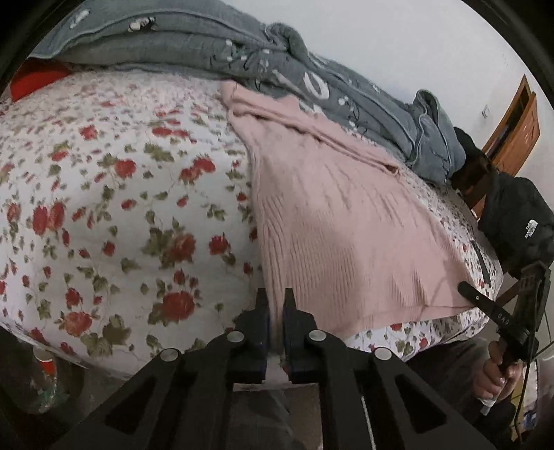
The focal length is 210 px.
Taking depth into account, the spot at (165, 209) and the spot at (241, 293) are 7.8 cm apart.
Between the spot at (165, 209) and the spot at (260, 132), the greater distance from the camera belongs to the spot at (260, 132).
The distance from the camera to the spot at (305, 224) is 16.2 cm.
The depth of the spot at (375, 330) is 16.5 cm.
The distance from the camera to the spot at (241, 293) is 13.5 cm.
